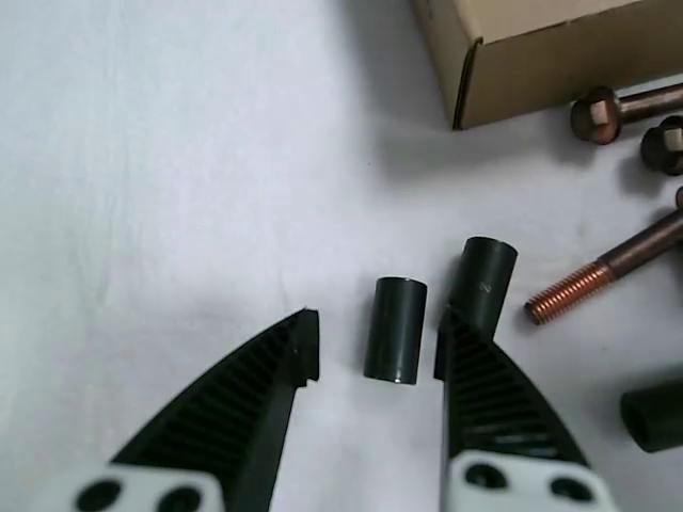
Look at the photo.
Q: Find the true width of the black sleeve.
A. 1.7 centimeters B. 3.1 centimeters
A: A. 1.7 centimeters
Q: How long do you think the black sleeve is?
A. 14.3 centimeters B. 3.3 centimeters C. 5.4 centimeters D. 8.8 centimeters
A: B. 3.3 centimeters
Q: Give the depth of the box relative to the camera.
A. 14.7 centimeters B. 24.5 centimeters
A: A. 14.7 centimeters
